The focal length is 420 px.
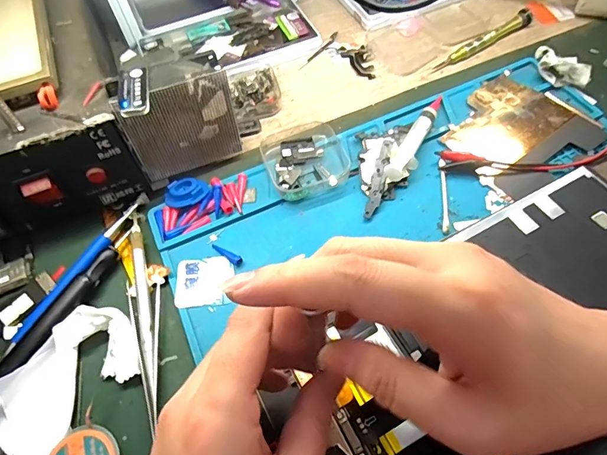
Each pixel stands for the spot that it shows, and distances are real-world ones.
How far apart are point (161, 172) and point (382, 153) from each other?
17.7 cm

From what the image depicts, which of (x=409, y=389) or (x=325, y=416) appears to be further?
(x=325, y=416)

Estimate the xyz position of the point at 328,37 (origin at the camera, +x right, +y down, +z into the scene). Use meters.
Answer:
(0.026, -0.200, 0.436)

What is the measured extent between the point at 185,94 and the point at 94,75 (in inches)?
2.73

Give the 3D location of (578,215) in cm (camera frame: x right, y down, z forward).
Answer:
(19.3, -0.8, 29.1)

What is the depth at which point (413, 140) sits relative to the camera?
0.334 meters

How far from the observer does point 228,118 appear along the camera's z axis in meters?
0.326

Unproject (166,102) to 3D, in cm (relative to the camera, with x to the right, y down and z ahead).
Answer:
(-9.4, -8.6, 28.3)

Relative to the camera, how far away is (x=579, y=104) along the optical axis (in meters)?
0.356

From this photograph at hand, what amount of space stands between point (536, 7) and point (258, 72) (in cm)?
31.2

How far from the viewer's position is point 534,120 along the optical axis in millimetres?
347

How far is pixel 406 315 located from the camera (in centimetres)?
13.7

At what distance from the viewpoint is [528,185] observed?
1.034 ft

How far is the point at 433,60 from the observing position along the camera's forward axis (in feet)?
1.333

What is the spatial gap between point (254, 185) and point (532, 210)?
0.679 feet

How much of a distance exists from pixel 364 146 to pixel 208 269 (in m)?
0.160

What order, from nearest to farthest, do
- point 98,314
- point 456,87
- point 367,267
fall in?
point 367,267, point 98,314, point 456,87

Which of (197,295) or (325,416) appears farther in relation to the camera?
(197,295)

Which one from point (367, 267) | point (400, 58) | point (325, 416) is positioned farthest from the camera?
point (400, 58)

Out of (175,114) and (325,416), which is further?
(175,114)

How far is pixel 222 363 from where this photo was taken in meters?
0.165

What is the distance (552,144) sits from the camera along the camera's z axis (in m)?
0.334

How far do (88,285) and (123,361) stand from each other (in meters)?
0.062
